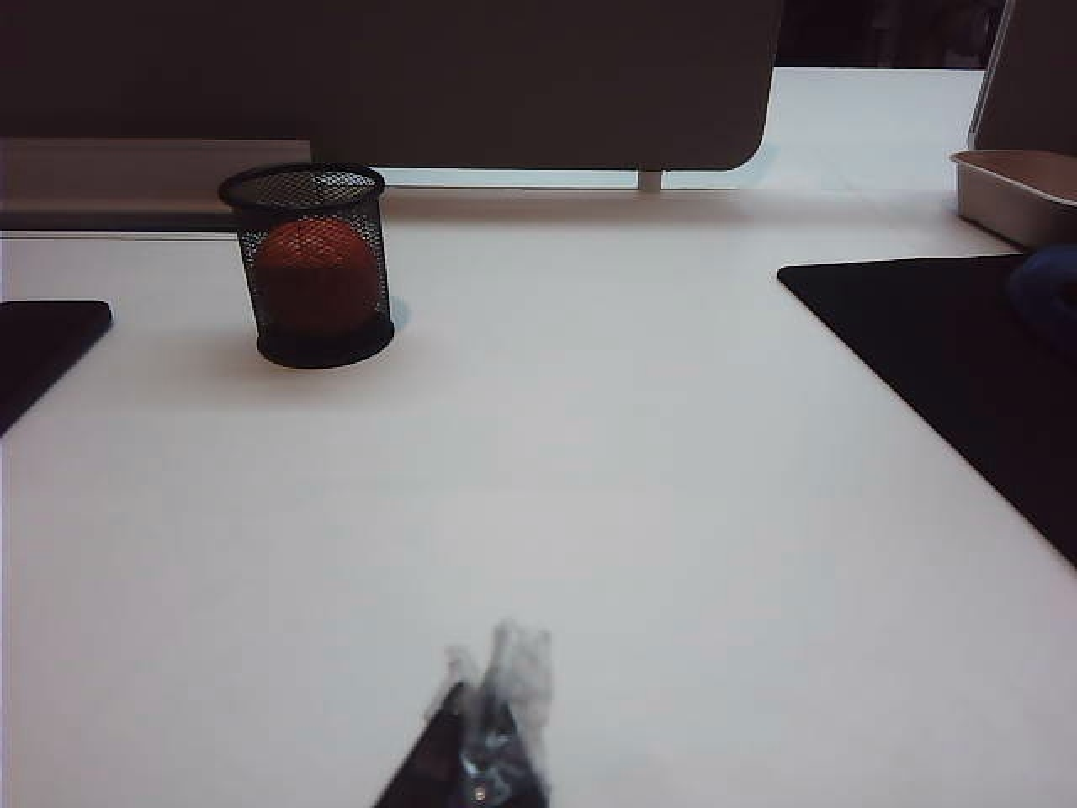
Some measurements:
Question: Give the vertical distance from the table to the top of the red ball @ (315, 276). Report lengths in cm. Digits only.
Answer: 8.2

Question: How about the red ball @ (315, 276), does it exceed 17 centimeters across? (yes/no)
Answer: no

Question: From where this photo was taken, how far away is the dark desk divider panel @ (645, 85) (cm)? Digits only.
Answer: 70.5

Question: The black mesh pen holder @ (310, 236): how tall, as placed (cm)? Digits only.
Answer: 9.6

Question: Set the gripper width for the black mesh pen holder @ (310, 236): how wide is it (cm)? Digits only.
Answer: 7.9

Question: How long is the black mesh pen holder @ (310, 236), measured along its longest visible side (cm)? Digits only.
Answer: 12.8

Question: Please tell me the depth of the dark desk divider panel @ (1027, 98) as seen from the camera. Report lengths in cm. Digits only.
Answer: 71.7

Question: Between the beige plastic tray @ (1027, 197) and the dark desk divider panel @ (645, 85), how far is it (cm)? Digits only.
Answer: 33.3

